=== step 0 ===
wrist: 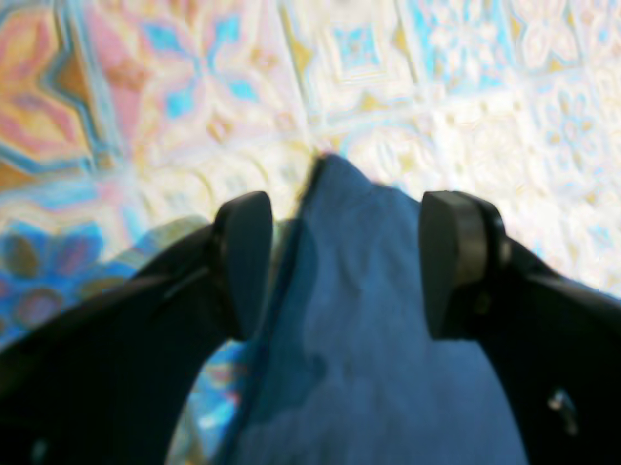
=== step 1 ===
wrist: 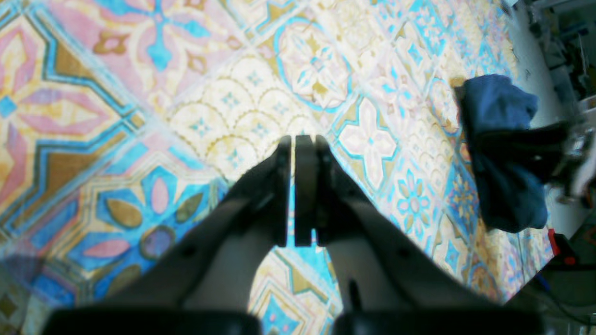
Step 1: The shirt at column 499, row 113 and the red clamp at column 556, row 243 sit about 0.393 m from each other.
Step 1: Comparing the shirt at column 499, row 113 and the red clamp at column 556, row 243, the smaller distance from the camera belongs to the shirt.
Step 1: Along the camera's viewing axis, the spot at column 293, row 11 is 0.224 m out.
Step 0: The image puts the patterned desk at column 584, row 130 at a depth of 0.267 m.
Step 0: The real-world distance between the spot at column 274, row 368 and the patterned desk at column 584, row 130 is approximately 0.305 m.
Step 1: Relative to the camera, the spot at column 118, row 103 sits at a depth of 0.136 m.
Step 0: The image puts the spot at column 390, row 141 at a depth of 0.214 m.
